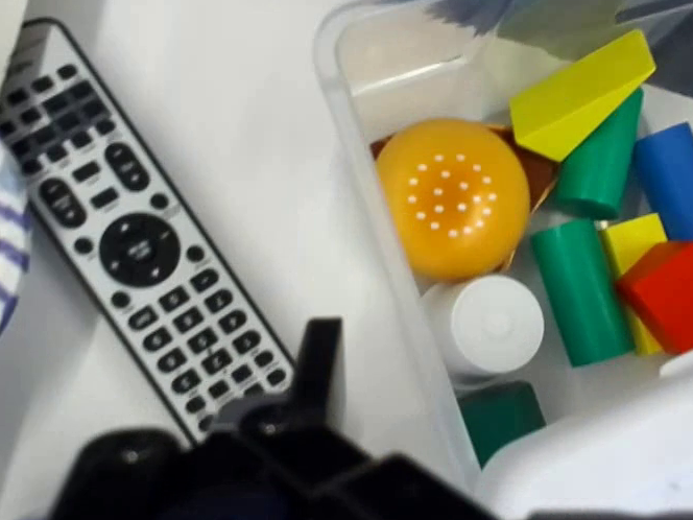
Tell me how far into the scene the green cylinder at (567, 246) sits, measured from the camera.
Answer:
I'd say 32.3 cm.
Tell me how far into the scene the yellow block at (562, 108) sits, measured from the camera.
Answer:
I'd say 32.9 cm.
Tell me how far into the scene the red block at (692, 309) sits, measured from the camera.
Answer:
I'd say 31.2 cm.
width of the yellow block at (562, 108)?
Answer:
That'd be about 2.9 cm.
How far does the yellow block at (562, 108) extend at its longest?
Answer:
Looks like 6.7 cm.
